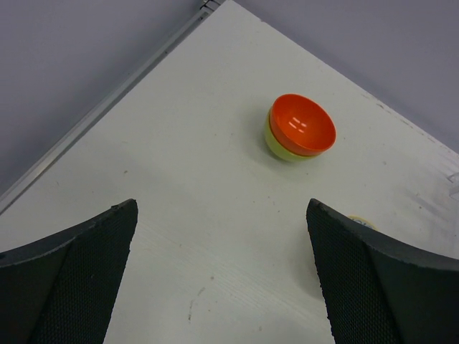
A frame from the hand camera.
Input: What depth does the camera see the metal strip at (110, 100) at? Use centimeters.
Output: 45.1 cm.
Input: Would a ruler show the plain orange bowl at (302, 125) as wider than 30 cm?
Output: No.
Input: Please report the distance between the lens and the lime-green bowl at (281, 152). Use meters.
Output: 0.438 m.
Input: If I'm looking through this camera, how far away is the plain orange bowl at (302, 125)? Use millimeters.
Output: 472 mm.
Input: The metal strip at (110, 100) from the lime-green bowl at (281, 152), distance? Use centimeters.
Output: 28.7 cm.
